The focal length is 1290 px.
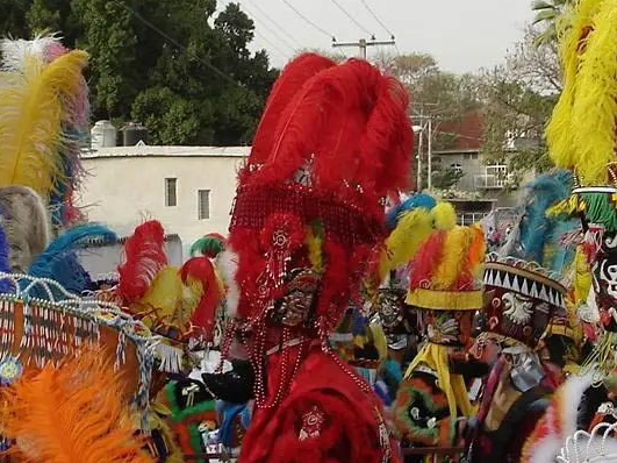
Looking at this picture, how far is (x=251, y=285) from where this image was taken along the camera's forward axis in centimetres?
385

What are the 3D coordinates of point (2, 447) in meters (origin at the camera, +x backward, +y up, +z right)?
(-2.73, -0.45, -0.65)

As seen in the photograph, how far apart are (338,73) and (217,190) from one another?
25.8 meters

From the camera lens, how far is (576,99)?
4.79m

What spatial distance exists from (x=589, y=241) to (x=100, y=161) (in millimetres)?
24925

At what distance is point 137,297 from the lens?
585cm

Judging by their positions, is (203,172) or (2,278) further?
(203,172)

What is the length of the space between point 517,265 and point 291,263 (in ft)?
8.25

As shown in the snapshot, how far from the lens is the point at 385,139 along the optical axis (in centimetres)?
402

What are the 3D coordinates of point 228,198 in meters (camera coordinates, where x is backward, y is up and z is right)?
(-29.00, 0.75, -1.80)

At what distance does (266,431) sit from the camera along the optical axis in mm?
3453

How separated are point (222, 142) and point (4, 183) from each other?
3560cm

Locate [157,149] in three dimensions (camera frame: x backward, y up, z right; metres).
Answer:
(-29.41, 1.87, -3.44)

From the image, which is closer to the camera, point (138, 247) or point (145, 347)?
point (145, 347)

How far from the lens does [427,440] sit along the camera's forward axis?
7525mm

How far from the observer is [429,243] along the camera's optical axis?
797cm

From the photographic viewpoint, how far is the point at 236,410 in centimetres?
664

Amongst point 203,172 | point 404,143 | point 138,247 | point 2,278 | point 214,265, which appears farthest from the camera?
point 203,172

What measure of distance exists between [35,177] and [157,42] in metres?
34.9

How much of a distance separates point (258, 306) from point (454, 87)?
54675mm

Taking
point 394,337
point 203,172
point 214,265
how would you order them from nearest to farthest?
point 214,265, point 394,337, point 203,172

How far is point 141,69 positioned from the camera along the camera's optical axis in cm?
3829

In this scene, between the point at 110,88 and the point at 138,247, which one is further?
the point at 110,88
